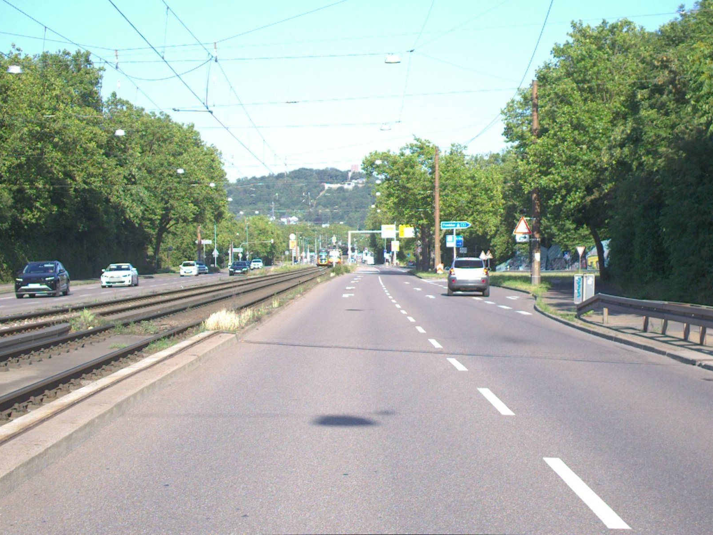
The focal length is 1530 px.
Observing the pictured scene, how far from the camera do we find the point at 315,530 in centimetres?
827

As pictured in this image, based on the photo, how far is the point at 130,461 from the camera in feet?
35.6

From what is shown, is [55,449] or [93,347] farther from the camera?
[93,347]

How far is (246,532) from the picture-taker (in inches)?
323

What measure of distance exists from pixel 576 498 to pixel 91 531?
3.11 meters

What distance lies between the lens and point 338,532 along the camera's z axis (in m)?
8.24

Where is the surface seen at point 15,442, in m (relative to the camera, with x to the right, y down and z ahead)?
(-2.41, 1.23, 10.81)

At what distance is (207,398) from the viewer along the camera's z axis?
15.7 meters

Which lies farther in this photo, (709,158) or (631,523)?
(709,158)

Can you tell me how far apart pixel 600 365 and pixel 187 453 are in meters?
12.0

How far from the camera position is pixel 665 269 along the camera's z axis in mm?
54508

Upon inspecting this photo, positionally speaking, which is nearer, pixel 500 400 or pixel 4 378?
pixel 500 400

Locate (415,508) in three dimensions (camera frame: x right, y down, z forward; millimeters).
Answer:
(354, 1428, 9125)

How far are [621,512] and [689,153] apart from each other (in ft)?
116

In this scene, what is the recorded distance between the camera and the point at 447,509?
29.7ft

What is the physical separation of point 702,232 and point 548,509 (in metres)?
33.8

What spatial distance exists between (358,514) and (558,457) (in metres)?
3.06

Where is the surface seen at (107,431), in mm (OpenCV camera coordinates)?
(-1987, 1301, 12214)

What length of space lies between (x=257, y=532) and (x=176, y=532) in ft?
1.42

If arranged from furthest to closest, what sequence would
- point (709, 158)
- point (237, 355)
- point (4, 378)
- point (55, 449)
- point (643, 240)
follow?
point (643, 240)
point (709, 158)
point (237, 355)
point (4, 378)
point (55, 449)

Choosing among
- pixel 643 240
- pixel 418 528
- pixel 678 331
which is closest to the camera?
pixel 418 528

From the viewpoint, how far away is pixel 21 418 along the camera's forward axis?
44.7 ft

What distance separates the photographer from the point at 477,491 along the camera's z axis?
9.82m
